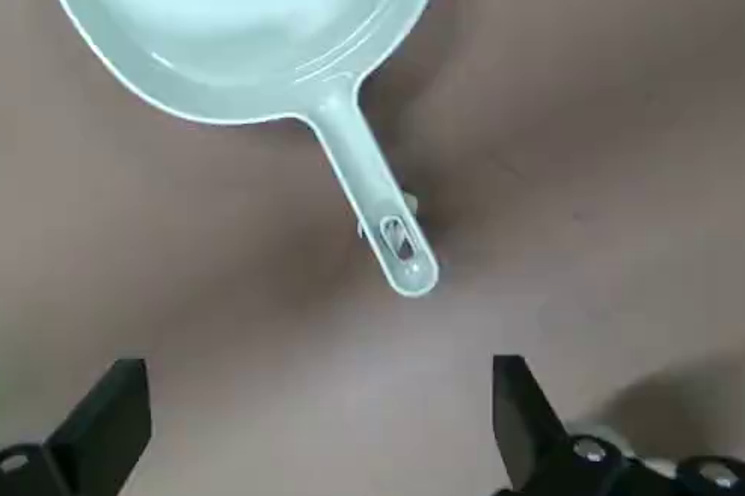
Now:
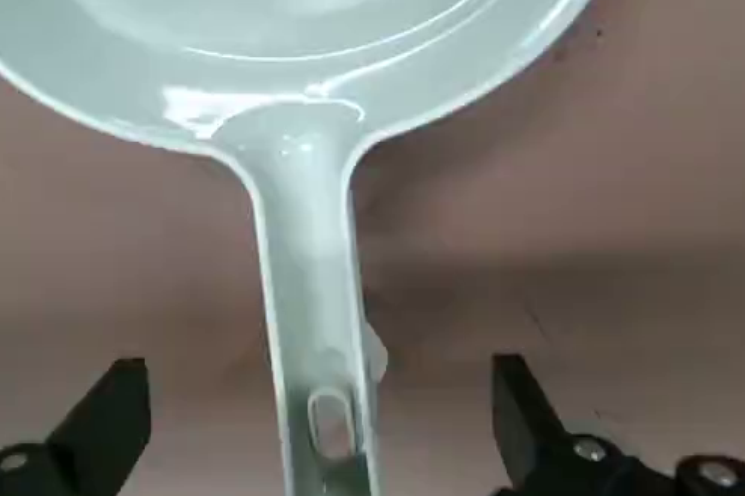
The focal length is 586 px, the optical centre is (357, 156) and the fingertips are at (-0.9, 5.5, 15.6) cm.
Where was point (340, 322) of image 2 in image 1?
[384, 185]
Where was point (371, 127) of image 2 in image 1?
[361, 75]
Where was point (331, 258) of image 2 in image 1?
[367, 155]
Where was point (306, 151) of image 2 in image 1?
[332, 102]
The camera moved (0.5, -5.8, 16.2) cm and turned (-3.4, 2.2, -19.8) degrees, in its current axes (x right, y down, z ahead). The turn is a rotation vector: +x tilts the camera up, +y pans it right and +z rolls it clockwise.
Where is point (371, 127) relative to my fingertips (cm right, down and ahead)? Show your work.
In image 1: (361, 75)
Lens distortion: small
Corrected for the turn = (361, 75) rotated by (3.4, -2.2, 19.8) degrees = (372, 42)
Parallax in y = 42 − 127 = -85 px
Pixels from centre = 42 − 156 = -114 px
Depth = (focal length × move down − pixels from centre × move ahead) ÷ parallax = (586 × (-5.8) − (-114) × 16.2) ÷ (-85) = (-3398.8 − (-1846.8)) ÷ (-85) = -1552 ÷ (-85) = 18.3 cm
Right of the camera = (x − centre x) × depth ÷ focal length = (371 − 357) × 18.3 ÷ 586 = 0.4 cm
Down from the camera = (y − centre y) × depth ÷ focal length = (127 − 156) × 18.3 ÷ 586 = -0.9 cm
From the fingertips = (right, down, depth) − fingertips = (0.4, -0.9, 18.3) − (-0.9, 5.5, 15.6) = (1.3, -6.4, 2.7) cm
If I closed now, would that point be between the fingertips? no
